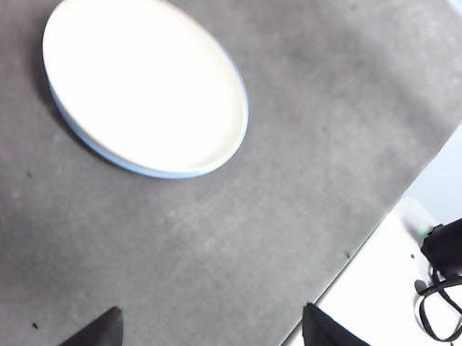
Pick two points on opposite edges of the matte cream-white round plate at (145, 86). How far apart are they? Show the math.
Physical size ~ 20.9 cm
Opposite edges: (50, 15), (233, 152)
Apparent size = sqrt((233 - 50)**2 + (152 - 15)**2) = 229 px
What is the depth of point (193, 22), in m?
0.475
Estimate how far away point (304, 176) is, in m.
0.490
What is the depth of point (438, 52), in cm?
73.0
